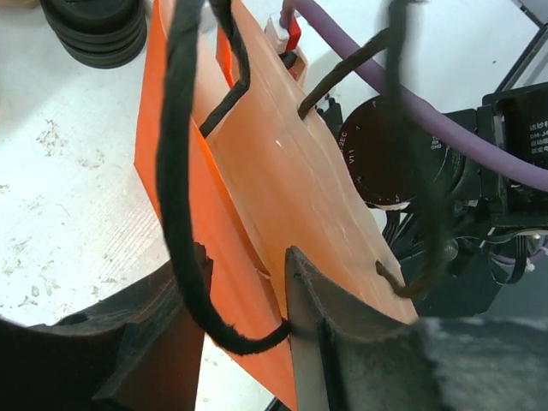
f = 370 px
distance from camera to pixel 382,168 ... 0.185 metres
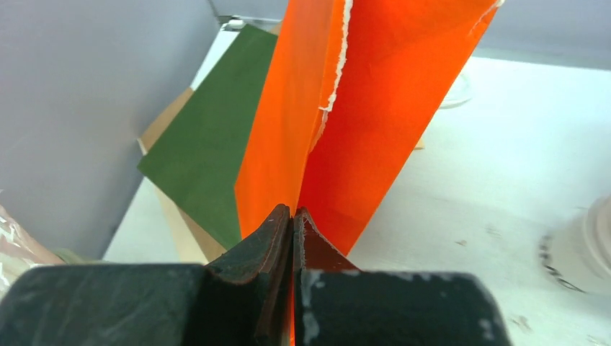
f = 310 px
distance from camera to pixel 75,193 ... 0.419 metres
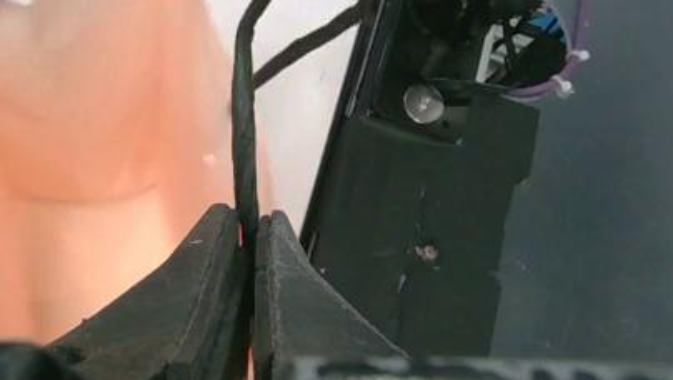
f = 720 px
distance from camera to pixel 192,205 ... 0.476 metres
